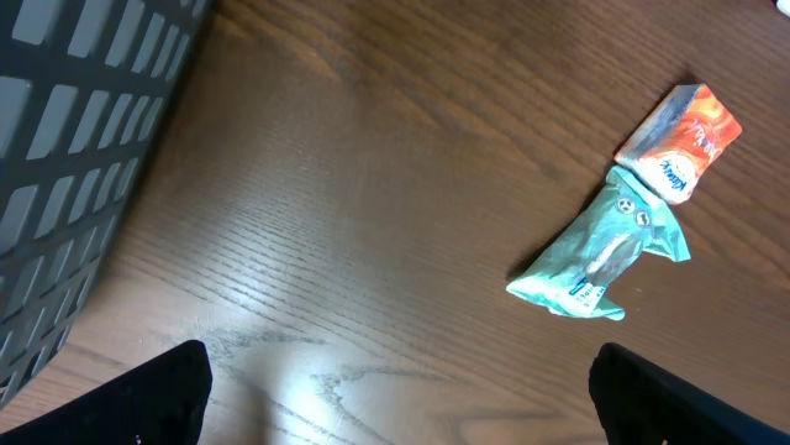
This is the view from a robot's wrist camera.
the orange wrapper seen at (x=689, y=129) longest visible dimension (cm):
7.4
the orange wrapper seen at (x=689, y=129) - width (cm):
5.3
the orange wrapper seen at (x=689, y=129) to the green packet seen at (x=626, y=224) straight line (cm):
7.9
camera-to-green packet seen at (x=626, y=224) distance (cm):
28.4
